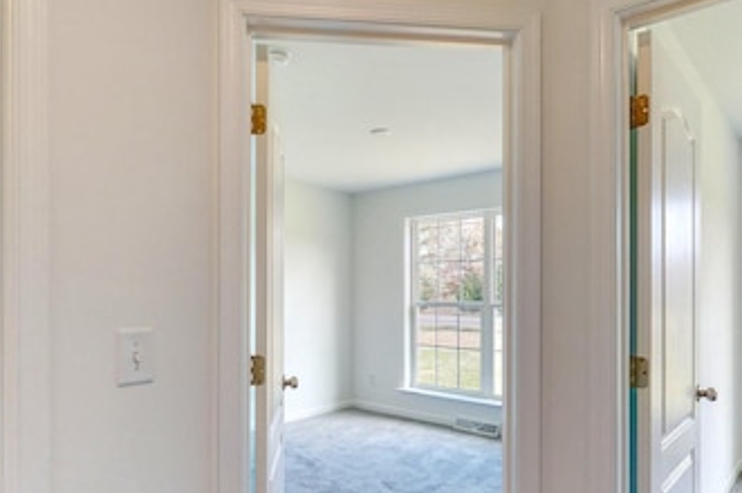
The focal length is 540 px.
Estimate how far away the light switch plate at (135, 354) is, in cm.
121.8
